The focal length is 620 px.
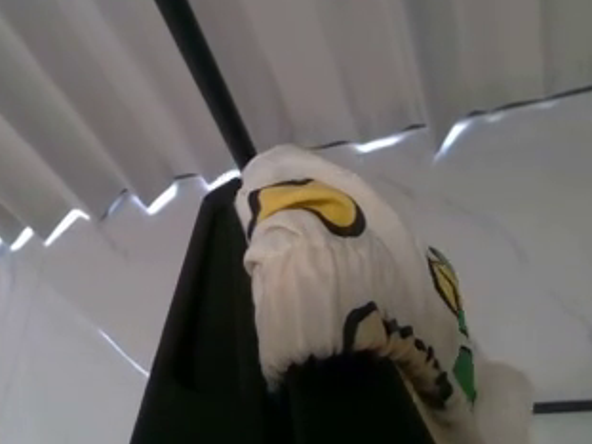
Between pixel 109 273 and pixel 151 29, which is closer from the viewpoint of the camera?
pixel 151 29

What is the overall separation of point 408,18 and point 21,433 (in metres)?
1.265

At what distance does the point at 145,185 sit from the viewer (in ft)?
5.489

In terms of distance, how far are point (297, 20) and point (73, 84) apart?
535 mm

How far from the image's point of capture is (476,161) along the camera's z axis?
4.945ft

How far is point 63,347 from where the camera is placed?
1.518 m

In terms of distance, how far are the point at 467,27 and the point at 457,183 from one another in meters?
0.347

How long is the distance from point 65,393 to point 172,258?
42.2cm

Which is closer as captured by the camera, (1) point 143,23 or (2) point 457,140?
(1) point 143,23

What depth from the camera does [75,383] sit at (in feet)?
4.741

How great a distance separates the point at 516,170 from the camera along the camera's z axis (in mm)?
1465

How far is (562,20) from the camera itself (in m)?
1.328

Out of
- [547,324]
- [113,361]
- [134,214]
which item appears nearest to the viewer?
[547,324]

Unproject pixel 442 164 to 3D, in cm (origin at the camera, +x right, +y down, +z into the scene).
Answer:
(33.6, -13.5, 152.8)

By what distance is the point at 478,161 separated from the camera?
59.27 inches

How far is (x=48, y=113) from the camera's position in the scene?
1.442 meters

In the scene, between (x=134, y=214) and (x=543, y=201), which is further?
(x=134, y=214)

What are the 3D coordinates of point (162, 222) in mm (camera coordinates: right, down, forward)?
(-368, 0, 1669)

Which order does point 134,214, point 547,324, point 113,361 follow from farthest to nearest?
point 134,214 > point 113,361 > point 547,324

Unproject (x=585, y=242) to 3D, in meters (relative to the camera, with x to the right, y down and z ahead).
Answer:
(0.563, 0.041, 1.329)

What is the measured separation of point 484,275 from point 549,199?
225 millimetres

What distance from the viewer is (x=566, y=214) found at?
4.505ft

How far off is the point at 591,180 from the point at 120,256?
1125 millimetres
